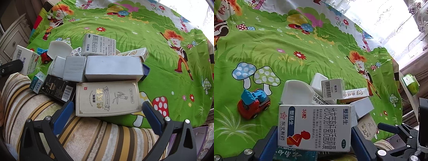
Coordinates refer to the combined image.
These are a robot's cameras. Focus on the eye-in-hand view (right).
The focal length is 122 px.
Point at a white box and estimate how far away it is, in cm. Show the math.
Location: (314, 127)
Opposite edges: (314, 151), (314, 104)
Size in pixels = 151 − 104 = 47 px
Actual size ≈ 3.9 cm
Depth = focal length × actual size ÷ size in pixels = 122 × 3.9 ÷ 47 = 10.1 cm
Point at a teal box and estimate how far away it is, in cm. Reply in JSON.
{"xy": [295, 157], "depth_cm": 13.4}
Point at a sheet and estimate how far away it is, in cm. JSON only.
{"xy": [258, 47], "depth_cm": 25.8}
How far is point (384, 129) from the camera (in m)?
0.25
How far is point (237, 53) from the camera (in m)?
0.21
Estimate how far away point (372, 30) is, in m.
0.66
